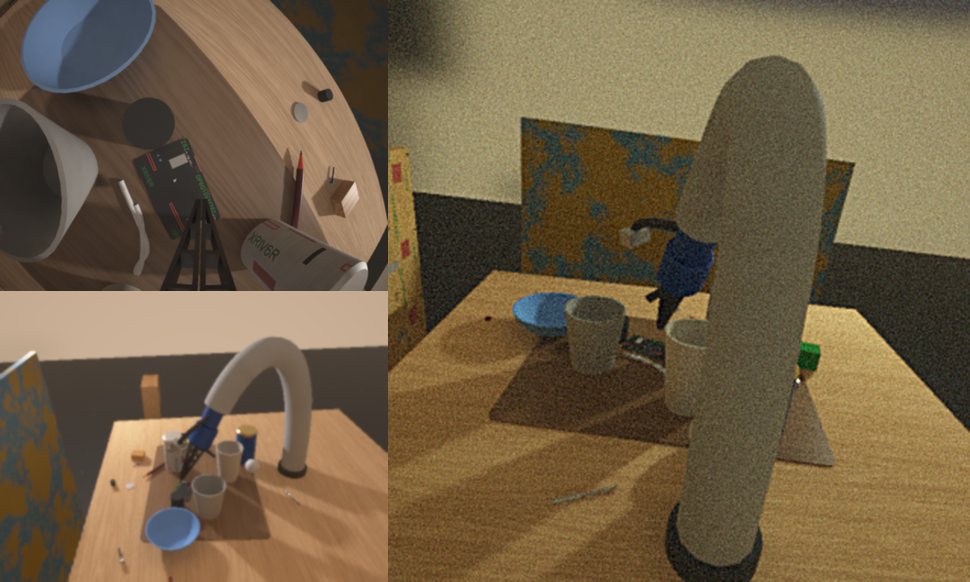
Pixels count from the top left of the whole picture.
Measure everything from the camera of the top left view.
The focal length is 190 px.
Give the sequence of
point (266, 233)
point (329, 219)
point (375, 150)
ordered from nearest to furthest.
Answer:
1. point (266, 233)
2. point (329, 219)
3. point (375, 150)

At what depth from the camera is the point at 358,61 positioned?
12.96 inches

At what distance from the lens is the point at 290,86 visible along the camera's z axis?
0.20 m

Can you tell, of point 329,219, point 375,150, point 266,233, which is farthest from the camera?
point 375,150

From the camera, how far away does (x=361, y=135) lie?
0.24m

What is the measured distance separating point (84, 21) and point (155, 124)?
0.491 ft

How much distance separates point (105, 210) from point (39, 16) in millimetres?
205

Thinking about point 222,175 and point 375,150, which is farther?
point 375,150

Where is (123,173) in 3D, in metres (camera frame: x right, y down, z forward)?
(-0.063, 0.025, 0.163)

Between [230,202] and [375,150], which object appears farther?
[375,150]

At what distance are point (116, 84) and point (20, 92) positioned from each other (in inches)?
4.64

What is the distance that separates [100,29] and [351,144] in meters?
0.37

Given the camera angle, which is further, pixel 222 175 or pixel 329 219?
pixel 329 219

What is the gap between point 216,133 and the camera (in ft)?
0.59

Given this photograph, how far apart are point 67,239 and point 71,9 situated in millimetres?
239

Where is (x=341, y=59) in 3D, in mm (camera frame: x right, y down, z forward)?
(396, -230, 370)

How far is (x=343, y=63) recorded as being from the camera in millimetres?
374

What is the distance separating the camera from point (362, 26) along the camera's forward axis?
0.25 metres

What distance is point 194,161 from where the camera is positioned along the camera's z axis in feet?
0.58

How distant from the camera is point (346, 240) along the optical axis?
0.756 ft

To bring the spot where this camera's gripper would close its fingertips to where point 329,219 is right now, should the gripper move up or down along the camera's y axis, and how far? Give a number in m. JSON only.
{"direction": "down", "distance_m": 0.064}

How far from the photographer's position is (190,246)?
17.3 cm

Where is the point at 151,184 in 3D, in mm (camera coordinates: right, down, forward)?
(-38, 35, 167)

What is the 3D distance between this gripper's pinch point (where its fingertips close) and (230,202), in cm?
5.4

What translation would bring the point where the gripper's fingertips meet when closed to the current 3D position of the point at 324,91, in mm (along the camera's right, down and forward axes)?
(164, -115, 63)

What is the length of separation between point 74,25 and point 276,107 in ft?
0.79
